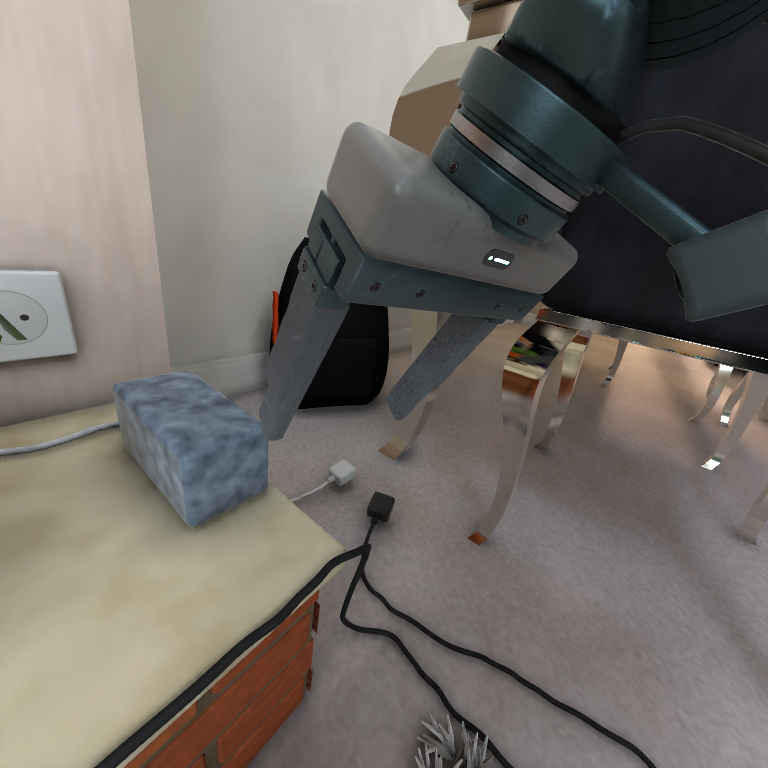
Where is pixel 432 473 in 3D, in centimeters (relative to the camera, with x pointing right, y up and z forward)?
(10.7, -19.7, 72.0)

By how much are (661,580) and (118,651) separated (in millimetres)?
735

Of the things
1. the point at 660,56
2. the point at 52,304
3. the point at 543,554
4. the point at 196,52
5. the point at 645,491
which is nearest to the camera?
the point at 660,56

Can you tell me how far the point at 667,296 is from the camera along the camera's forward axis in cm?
32.7

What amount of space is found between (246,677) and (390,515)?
1.218ft

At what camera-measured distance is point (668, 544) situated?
0.628 meters

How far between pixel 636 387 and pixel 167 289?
188.3cm

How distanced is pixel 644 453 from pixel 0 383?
1.314m

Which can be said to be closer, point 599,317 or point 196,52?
point 599,317

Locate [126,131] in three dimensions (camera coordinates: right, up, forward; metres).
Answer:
(-0.256, 0.251, 0.325)

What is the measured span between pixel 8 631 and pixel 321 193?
0.928 feet

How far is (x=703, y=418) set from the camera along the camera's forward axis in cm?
130.0

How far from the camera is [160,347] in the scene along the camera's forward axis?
1.371 feet

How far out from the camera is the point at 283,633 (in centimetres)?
26.2

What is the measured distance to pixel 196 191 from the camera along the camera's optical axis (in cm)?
68.7

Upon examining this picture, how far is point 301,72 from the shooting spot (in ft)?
2.511

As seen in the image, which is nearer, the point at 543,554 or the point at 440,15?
the point at 543,554

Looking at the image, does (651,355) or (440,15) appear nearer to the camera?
(440,15)

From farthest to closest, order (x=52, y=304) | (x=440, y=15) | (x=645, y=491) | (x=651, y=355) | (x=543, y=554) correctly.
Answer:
(x=651, y=355) → (x=440, y=15) → (x=645, y=491) → (x=543, y=554) → (x=52, y=304)

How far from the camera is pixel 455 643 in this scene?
1.350 ft

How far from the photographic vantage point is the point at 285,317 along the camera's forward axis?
16.5cm

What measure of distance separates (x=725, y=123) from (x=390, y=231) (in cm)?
36.6

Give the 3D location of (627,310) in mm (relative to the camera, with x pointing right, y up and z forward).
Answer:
(260, 79, 350)
